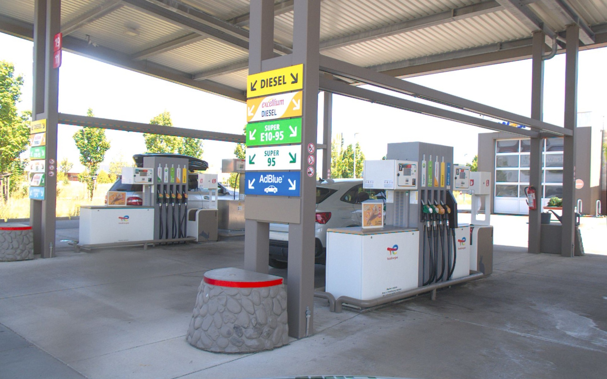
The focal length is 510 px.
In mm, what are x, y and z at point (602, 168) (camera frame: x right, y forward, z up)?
(13393, 23231, 793)

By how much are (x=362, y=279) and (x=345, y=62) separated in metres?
2.40

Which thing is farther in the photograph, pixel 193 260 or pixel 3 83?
pixel 3 83

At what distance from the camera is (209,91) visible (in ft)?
63.2

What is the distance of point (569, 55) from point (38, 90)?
11048 millimetres

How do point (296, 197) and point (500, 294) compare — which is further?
point (500, 294)

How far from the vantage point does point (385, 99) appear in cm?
706

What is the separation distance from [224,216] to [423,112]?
7.06 metres

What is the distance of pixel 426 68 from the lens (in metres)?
14.8

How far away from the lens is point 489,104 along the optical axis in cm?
784

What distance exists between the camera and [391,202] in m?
7.01

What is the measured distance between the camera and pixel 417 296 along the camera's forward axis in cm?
667

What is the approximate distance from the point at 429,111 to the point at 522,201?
18576mm

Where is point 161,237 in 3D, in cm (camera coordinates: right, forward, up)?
(-342, 1185, -114)

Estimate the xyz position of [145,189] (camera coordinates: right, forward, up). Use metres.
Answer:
(-3.83, 12.01, -0.08)

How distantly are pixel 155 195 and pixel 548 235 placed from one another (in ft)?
29.1

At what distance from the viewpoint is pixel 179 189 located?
12.2 meters

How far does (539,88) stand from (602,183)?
1467 cm

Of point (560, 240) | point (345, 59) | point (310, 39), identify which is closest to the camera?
point (310, 39)

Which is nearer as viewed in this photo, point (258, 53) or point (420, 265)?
point (258, 53)

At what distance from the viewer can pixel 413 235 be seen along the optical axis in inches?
259

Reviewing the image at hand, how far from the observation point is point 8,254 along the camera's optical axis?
9.28 m

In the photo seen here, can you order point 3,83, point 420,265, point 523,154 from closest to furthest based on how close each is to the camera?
point 420,265 → point 3,83 → point 523,154
